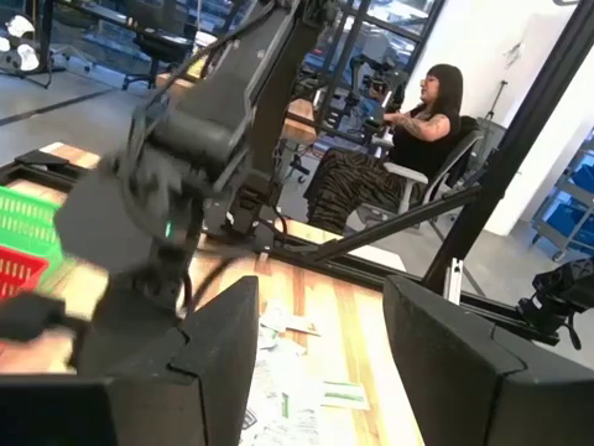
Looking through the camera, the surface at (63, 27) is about 403.6 centimeters away.
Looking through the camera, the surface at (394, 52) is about 410.4 centimeters away.
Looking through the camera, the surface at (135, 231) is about 23.6 centimeters away.
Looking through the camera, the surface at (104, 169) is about 23.6 centimeters away.
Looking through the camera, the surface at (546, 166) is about 384.6 centimeters away.
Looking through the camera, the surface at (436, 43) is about 393.7 centimeters away.
